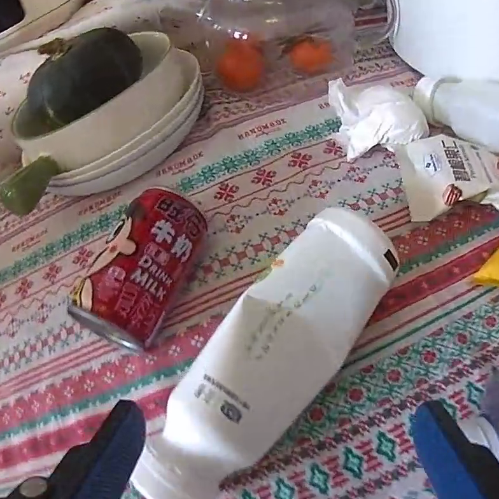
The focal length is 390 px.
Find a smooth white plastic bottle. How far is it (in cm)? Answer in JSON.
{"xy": [288, 316], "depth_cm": 17.1}
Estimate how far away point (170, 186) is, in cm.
27.6
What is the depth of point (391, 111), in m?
0.23
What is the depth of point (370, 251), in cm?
17.7
